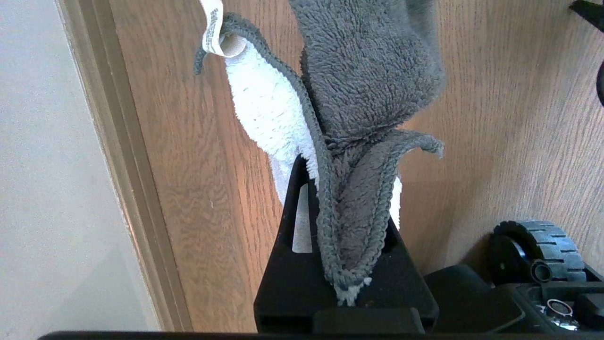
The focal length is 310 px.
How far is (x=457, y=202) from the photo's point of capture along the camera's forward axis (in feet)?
1.624

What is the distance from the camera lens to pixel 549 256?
391 millimetres

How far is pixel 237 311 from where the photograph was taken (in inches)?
24.74

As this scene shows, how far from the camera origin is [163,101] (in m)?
0.446

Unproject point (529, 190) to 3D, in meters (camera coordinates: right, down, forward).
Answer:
(0.362, 0.026, 0.486)

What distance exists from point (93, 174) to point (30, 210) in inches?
3.35

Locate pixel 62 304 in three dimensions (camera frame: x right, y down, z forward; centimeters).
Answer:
(-28.6, 15.4, 36.0)

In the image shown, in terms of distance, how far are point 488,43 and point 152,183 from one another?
53.7 centimetres

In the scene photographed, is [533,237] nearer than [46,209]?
No

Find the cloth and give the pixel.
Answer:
(368, 94)

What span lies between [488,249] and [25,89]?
2.162 ft

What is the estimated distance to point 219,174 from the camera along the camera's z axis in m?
0.498

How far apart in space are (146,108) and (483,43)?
480 millimetres

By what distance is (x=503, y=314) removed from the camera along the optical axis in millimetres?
325

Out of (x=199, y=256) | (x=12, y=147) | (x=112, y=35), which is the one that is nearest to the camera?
(x=12, y=147)

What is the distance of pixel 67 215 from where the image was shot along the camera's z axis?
1.181 ft

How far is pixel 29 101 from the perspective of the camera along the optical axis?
0.310 m

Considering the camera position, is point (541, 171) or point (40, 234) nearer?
point (40, 234)
